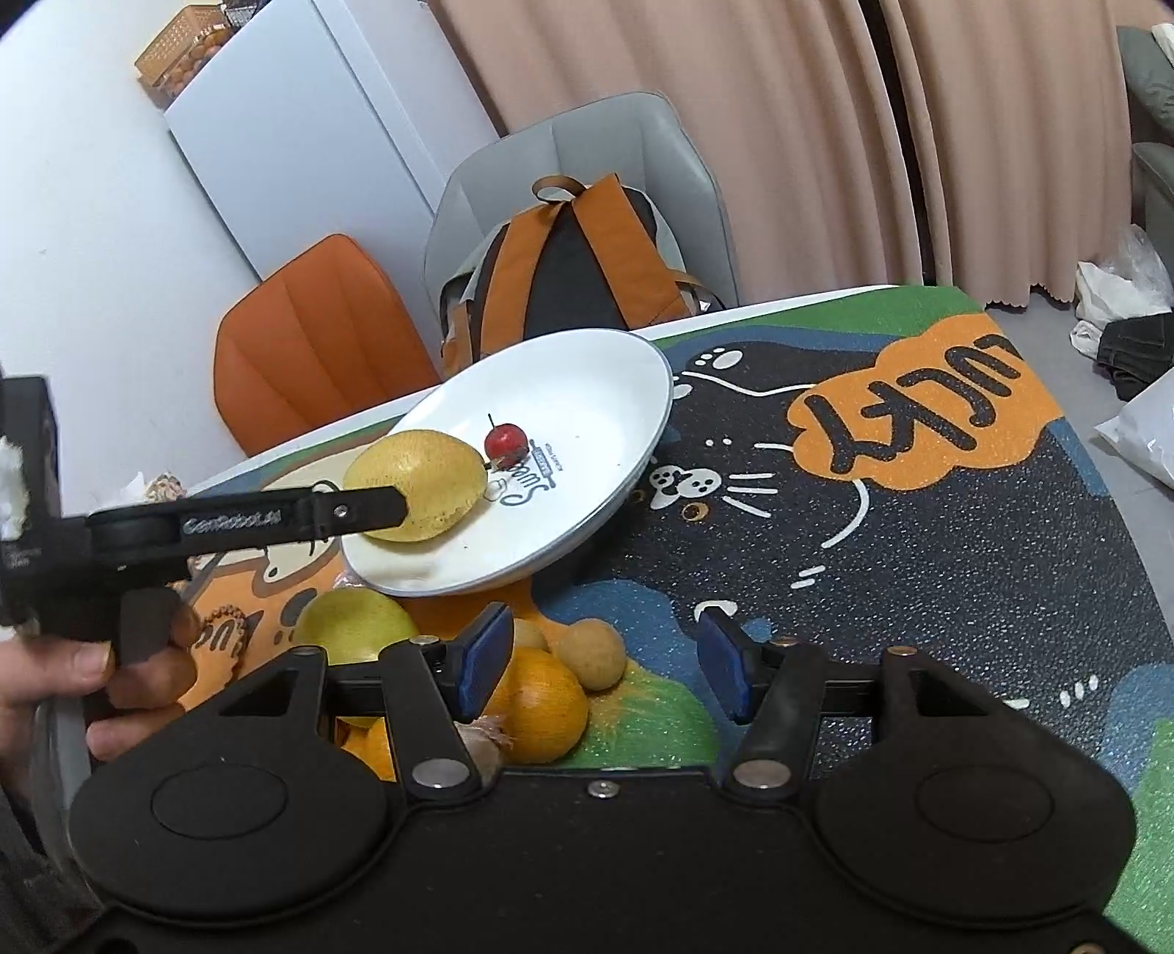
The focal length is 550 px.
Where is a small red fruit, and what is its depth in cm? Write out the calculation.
Position in the image: (507, 445)
Endpoints: (506, 423), (506, 469)
Apparent span = 469 - 423 = 46 px
True span ≈ 2.7 cm
Depth = focal length × true span / apparent span = 550 × 2.7 / 46 = 32.3 cm
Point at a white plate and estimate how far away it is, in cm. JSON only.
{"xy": [588, 395], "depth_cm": 33.9}
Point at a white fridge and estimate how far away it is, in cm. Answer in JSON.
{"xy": [332, 117], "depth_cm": 79.1}
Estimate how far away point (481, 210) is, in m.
0.750
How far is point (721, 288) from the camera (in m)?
0.628
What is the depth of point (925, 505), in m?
0.206
